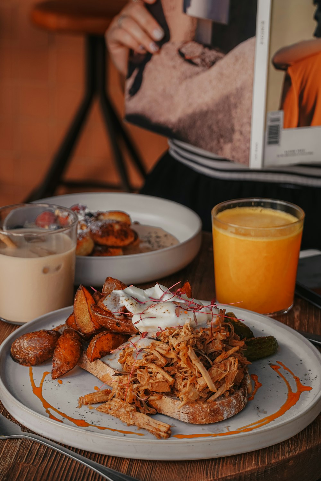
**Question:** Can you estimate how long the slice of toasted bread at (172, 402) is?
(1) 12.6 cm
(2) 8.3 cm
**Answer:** 1

